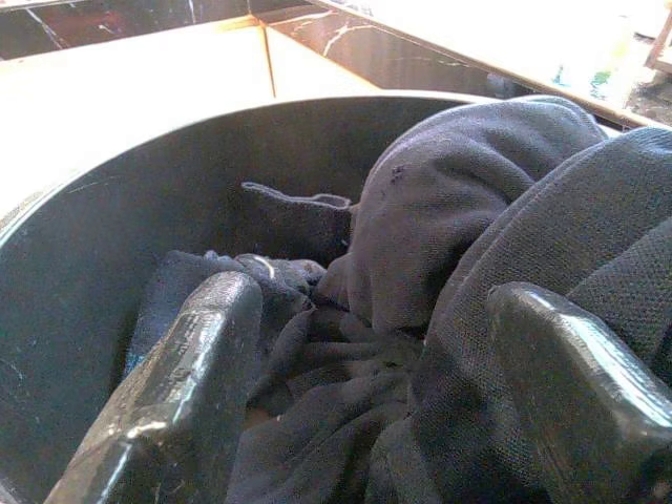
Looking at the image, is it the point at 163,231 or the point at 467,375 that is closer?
the point at 467,375

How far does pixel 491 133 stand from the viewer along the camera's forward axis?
170 mm

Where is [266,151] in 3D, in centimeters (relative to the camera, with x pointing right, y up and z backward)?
(-4.6, 6.1, -26.3)

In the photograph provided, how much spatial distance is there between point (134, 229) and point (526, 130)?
0.201 m

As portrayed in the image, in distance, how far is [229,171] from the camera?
262 mm

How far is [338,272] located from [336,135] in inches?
3.34

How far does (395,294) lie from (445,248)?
3.3cm

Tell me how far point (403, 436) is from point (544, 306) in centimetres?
6.0

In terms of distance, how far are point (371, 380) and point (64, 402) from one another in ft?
0.451

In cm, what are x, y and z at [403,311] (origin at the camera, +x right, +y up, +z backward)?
(2.7, -2.5, -18.1)

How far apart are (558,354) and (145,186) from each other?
217mm

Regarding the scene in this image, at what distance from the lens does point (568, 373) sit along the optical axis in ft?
0.227

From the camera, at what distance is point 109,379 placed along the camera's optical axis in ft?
0.731

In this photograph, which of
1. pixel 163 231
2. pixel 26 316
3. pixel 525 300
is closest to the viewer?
pixel 525 300

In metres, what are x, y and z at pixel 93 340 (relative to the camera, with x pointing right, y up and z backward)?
(-0.125, -0.045, -0.216)

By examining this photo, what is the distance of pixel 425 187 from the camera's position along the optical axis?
17.3cm

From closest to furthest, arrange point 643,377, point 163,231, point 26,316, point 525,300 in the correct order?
point 643,377 → point 525,300 → point 26,316 → point 163,231

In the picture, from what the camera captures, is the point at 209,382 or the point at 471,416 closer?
the point at 209,382

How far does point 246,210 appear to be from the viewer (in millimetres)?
282

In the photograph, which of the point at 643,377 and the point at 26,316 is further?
the point at 26,316

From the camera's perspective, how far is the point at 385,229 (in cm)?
18.4

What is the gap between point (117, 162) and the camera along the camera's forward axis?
20.9cm

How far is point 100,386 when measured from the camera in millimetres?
215
